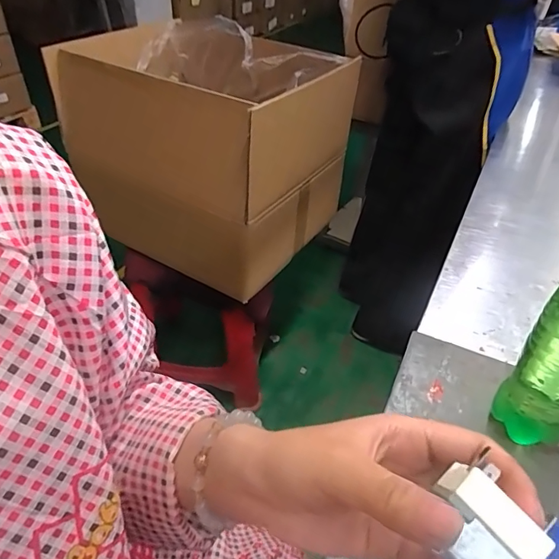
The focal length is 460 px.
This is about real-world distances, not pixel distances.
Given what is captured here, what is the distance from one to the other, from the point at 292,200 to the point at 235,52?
1.311ft

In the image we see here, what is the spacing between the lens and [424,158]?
3.848ft

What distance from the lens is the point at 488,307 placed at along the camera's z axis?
1.885ft

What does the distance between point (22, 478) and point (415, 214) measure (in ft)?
3.976

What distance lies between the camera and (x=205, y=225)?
838mm

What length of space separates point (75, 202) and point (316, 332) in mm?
1390

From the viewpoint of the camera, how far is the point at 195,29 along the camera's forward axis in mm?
1055

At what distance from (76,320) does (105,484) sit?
0.090 metres

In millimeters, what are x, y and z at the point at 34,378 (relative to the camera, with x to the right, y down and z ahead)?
(-116, 47, 218)

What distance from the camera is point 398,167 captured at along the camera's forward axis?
4.093 feet

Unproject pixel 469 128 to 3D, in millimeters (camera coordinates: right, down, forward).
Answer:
(428, -341, 1037)

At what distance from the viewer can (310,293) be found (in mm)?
1602

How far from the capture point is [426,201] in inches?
48.67

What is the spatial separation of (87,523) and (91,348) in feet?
0.299

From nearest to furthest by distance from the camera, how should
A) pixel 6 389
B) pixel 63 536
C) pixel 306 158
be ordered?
pixel 6 389 → pixel 63 536 → pixel 306 158

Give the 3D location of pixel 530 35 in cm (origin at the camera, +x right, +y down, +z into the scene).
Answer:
(51.9, -50.4, 94.9)

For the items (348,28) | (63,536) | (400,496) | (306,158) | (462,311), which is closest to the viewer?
(400,496)

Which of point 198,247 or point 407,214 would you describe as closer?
point 198,247

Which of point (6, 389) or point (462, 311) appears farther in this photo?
point (462, 311)

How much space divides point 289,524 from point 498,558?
0.320 feet

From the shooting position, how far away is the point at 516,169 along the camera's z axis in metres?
0.865

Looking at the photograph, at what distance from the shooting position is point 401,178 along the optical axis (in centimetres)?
125.9
